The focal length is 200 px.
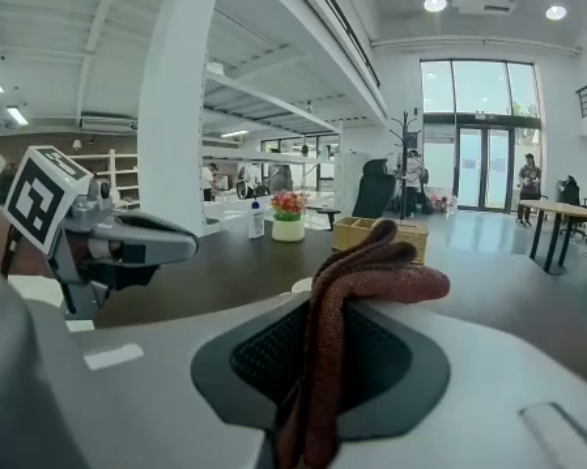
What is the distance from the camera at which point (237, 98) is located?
121.8cm

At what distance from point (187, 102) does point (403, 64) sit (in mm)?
5660

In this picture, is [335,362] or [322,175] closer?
[335,362]

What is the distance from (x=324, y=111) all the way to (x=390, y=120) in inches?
71.39

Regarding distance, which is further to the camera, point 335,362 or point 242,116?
point 242,116

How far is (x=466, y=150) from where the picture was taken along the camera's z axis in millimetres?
3519

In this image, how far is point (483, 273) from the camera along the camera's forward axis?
39.8cm

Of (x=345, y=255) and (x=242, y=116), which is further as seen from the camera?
(x=242, y=116)

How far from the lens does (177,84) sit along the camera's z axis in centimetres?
65.7

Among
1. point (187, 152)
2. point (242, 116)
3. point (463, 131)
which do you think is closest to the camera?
point (187, 152)

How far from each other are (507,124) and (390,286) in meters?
6.296

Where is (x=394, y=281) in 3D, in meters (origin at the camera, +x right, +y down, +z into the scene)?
(0.051, 0.026, 0.095)

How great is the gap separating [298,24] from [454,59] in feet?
16.412

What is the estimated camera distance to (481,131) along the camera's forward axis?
309.2cm

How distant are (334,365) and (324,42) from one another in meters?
2.448

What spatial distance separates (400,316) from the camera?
7.3 centimetres

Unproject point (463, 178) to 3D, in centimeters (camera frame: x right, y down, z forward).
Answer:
(434.5, -130.2, 376.2)

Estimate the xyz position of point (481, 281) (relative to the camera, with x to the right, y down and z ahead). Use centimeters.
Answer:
(46.9, 14.6, 37.1)

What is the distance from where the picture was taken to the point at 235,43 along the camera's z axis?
171.0cm

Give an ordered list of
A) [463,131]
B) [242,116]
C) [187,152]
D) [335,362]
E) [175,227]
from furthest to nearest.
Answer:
[463,131] → [242,116] → [187,152] → [175,227] → [335,362]

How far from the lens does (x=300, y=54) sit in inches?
66.63

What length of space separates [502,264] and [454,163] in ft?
16.711

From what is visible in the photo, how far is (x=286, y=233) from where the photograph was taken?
0.741 metres
